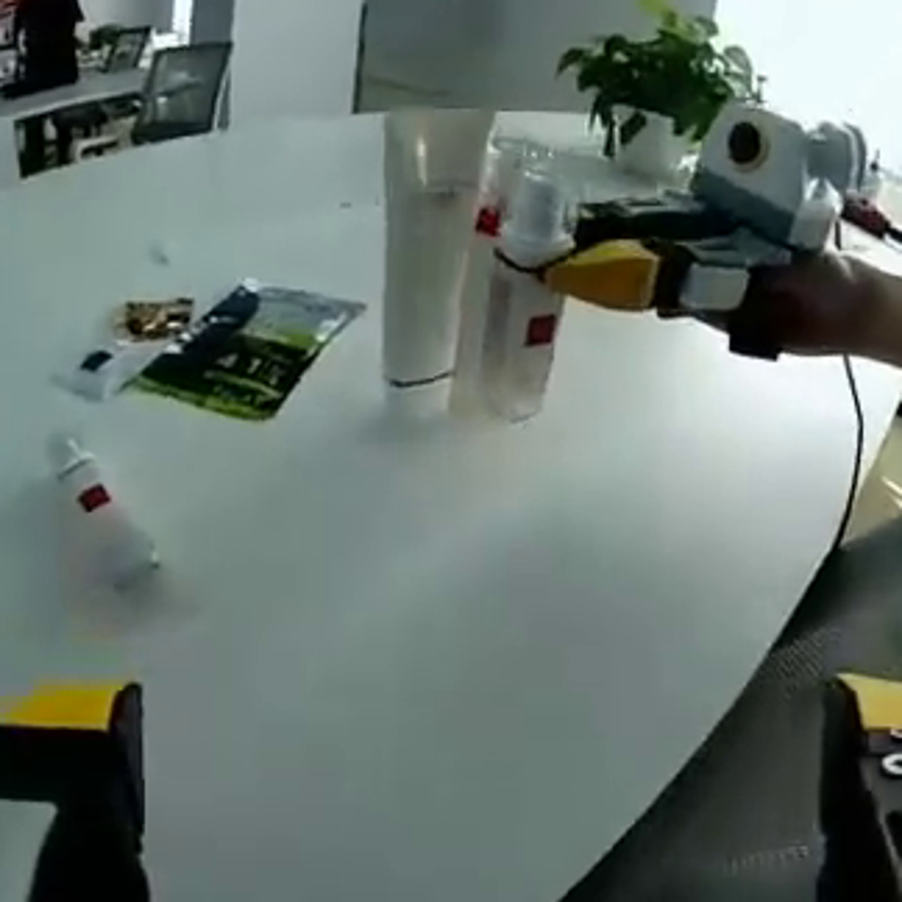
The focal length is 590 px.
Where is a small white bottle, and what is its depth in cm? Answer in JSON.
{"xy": [524, 310], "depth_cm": 24.5}
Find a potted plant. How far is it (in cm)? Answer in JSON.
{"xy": [661, 87], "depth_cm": 88.4}
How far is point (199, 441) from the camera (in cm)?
31.8
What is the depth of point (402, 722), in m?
0.21
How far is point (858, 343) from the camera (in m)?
0.30
